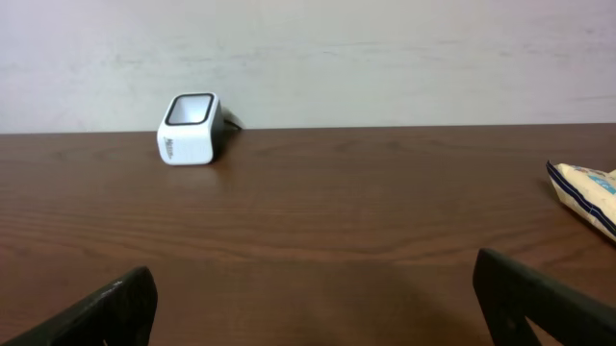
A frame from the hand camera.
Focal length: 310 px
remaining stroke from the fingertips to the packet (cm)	22.3
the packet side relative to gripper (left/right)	right
